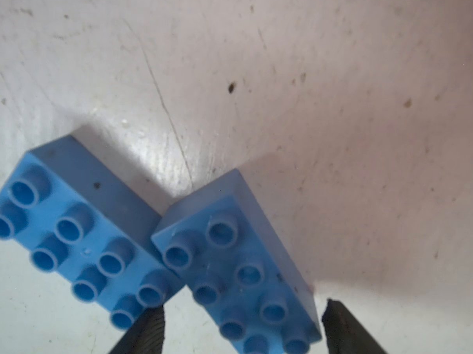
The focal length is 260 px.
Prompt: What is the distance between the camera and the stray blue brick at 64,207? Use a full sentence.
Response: From the lens, the stray blue brick at 64,207 is about 8 centimeters away.

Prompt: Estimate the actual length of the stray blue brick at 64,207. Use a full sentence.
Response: The actual length of the stray blue brick at 64,207 is close to 6 centimeters.

